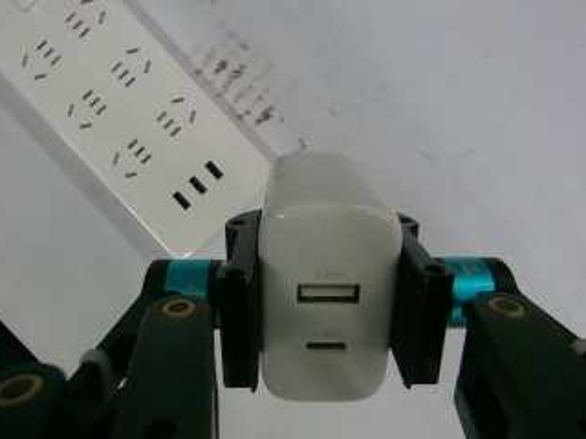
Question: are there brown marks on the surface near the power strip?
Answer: Yes, there's a patch of brown specks beside it.

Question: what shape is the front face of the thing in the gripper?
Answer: It's a rectangle with rounded corners.

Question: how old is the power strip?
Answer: Can't tell the power strip's age from a photo.

Question: distance camera the power strip seen at (116, 117)
Answer: 0.243 m

